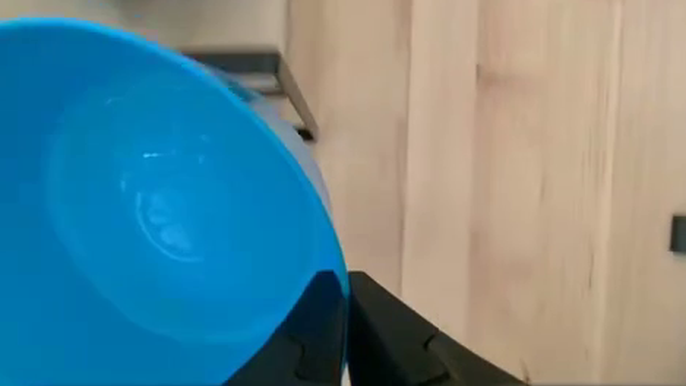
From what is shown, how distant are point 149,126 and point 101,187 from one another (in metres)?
0.027

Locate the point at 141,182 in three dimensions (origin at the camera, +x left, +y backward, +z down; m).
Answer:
(0.064, -0.145, -0.003)

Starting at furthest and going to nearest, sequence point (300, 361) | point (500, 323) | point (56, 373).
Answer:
1. point (500, 323)
2. point (56, 373)
3. point (300, 361)

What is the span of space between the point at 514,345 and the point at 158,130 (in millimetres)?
294

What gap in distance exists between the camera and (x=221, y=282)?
14.8cm

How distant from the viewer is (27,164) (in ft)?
0.432

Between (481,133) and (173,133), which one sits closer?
(173,133)

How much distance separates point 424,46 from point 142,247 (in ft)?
0.860

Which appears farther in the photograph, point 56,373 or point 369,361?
point 56,373

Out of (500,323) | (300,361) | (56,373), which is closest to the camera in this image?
(300,361)

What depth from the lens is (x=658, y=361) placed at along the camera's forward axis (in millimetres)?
334

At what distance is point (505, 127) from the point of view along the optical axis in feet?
1.123

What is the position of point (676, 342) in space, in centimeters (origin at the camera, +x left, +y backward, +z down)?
(-22.5, -33.3, 10.2)

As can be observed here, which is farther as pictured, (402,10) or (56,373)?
(402,10)

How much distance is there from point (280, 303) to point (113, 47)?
0.084 metres

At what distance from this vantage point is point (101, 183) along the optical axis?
0.144 metres

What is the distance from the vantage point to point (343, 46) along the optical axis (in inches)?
13.78

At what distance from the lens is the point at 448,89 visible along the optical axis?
345mm

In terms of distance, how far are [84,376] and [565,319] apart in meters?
0.311

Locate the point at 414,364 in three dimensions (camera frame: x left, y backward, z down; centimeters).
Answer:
(-1.0, -6.5, 2.3)

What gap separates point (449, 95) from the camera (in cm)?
34.5

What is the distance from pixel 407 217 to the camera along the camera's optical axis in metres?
0.344

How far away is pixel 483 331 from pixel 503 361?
0.085 feet
